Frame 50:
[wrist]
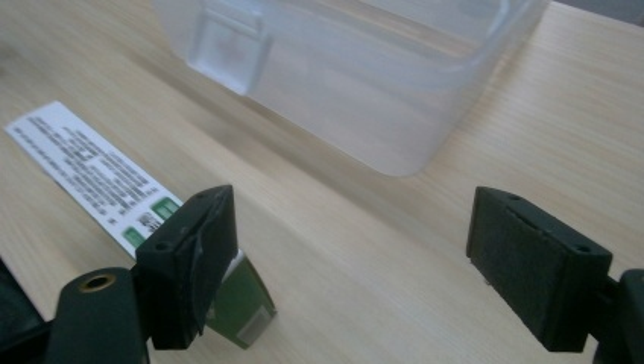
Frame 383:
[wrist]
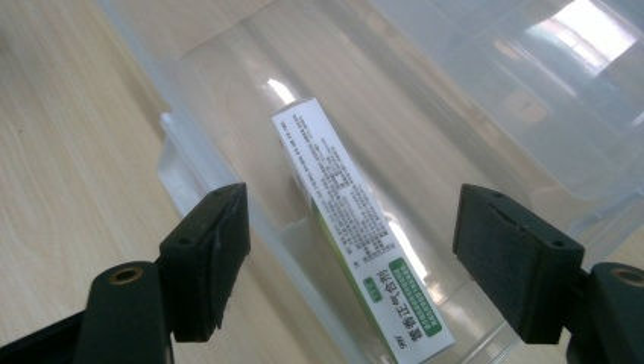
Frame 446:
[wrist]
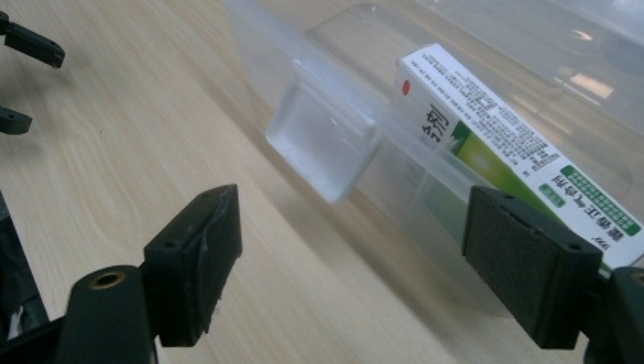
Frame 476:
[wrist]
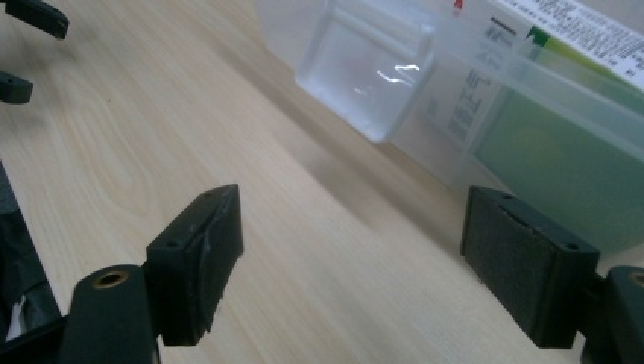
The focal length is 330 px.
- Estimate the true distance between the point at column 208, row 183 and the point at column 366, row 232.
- roughly 0.107 metres
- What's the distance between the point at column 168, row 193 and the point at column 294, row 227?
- 0.088 metres
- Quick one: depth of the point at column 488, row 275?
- I'd estimate 0.089 metres.
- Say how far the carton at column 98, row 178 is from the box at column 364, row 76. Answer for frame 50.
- ~0.152 metres
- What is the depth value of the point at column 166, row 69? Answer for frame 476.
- It's roughly 0.279 metres from the lens.
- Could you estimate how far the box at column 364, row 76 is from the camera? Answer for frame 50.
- Maybe 0.203 metres.
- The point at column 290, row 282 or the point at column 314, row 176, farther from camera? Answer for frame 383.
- That's the point at column 290, row 282.
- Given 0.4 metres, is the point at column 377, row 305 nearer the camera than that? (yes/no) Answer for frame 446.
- yes
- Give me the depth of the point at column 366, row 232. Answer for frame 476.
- Depth: 0.193 metres.
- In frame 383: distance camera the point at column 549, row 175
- The depth is 0.270 metres.
